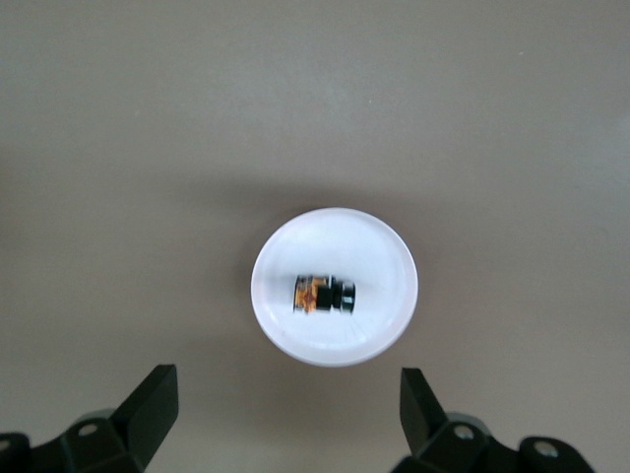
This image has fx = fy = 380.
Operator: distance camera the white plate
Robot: Close to 426 mm.
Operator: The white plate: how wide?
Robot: Close to 185 mm.
